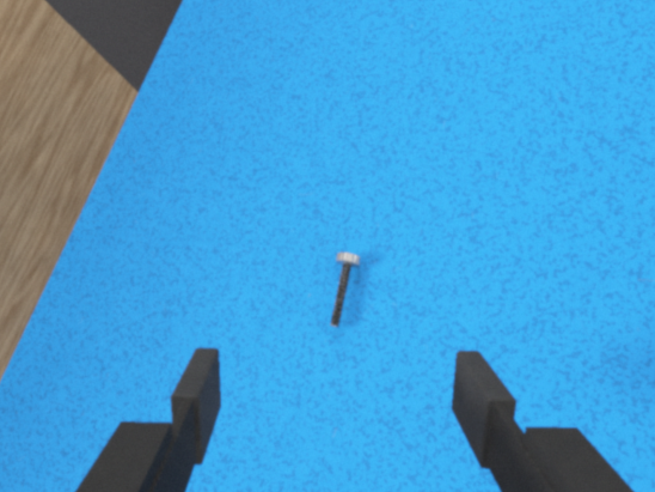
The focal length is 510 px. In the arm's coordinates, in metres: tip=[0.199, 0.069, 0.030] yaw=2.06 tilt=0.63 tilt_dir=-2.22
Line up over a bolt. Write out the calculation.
Bolt: pixel (343, 284)
Going straight down, the gripper lands at: (381, 393)
Gap right in the image ≈ -0.019 m
Gap up in the image ≈ 0.061 m
Image right, in the arm's axes = (cos(yaw), sin(yaw)) = (cos(2.06), sin(2.06)) = (-0.470, 0.883)
Image up, in the arm's axes = (-sin(yaw), cos(yaw)) = (-0.883, -0.470)
Move = gap right · image right + gap up · image up = -0.019 · (-0.470, 0.883) + 0.061 · (-0.883, -0.470) = (-0.045, -0.045) m
Goal = tip + move = (0.199, 0.069) + (-0.045, -0.045) = (0.154, 0.024) m
Length of the move = √((-0.045)² + (-0.045)²) = 0.064 m
Lined up already (within 0.02 m)? 0.064 ≥ 0.02, so no
